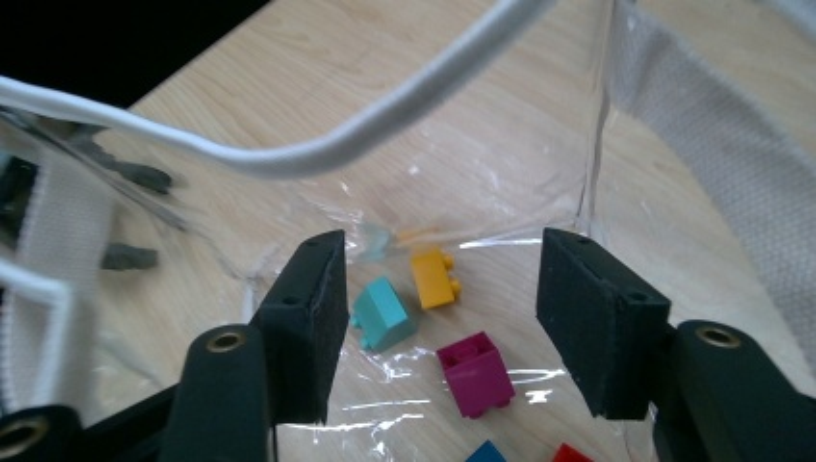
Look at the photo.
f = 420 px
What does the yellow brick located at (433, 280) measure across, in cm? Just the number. 2.2
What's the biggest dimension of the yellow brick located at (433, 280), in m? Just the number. 0.035
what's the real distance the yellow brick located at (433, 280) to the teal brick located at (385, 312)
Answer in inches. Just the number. 1.3
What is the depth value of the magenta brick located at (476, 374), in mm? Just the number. 222
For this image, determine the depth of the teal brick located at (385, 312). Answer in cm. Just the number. 24.3
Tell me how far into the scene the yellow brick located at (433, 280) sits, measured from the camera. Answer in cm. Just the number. 24.4
